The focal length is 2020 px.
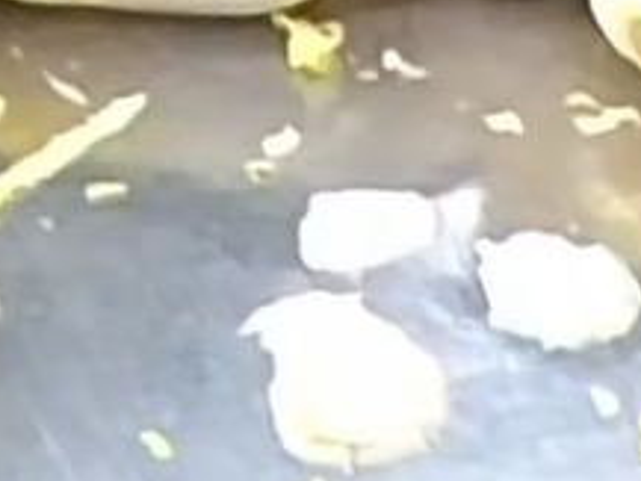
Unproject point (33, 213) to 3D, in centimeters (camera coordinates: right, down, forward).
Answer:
(-8.8, -0.8, 63.0)

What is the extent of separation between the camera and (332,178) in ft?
2.123

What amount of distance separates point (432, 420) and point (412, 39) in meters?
0.173

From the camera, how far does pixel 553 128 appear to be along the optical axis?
2.183ft

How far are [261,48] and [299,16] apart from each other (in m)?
0.021

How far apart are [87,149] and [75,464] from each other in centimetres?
13.8

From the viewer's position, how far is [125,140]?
2.151 ft

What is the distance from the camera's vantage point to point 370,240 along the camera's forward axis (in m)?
0.617

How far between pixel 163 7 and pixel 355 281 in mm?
139

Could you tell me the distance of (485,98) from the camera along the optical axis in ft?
2.191

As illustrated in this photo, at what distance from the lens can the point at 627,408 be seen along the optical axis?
571 millimetres

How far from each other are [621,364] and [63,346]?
0.527 ft

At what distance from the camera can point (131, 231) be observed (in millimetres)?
619

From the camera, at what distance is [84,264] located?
0.610 metres

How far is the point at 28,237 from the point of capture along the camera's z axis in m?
0.620

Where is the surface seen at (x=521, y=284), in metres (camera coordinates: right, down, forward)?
(0.060, 0.013, 0.602)

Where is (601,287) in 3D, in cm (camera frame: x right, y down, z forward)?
(8.4, 1.4, 60.3)
